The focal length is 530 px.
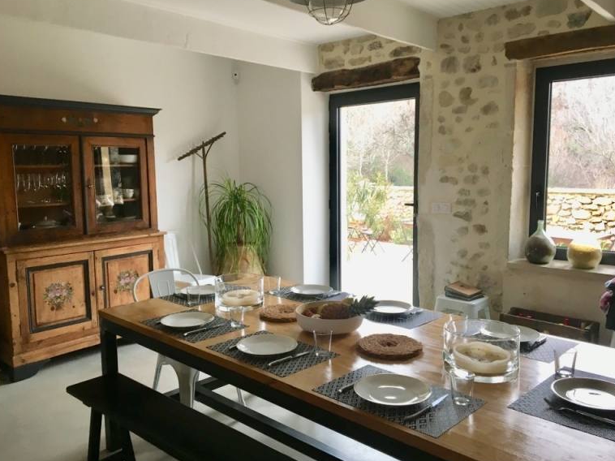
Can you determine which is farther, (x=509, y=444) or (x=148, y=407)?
(x=148, y=407)

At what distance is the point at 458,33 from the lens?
3.93m

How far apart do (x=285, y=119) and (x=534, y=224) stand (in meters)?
2.39

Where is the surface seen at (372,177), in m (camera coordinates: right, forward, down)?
(0.60, 4.87, -0.49)

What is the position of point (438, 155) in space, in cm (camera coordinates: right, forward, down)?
(103, 416, -59)

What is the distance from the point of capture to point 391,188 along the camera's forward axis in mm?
4734

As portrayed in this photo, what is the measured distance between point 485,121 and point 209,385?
8.74ft

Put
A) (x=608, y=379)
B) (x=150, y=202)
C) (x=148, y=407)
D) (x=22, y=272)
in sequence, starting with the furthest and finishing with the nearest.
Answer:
(x=150, y=202)
(x=22, y=272)
(x=148, y=407)
(x=608, y=379)

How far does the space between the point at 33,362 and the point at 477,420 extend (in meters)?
3.27

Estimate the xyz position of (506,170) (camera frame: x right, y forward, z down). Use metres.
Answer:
(1.44, 3.80, -0.43)

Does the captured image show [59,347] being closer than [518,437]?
No

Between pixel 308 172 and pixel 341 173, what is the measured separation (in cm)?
37

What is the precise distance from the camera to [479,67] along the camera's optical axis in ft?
12.7

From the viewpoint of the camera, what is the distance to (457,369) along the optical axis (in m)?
1.72

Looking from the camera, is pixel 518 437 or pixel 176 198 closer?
pixel 518 437

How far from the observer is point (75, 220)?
3.89 metres

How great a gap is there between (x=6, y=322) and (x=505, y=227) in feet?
11.8

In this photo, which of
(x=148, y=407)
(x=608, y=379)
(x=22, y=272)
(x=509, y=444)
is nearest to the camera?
(x=509, y=444)

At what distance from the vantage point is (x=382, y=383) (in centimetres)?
169

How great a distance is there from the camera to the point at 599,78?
3587mm

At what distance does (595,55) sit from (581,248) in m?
1.29

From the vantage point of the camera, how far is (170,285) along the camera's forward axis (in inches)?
141

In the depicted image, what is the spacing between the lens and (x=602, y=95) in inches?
141
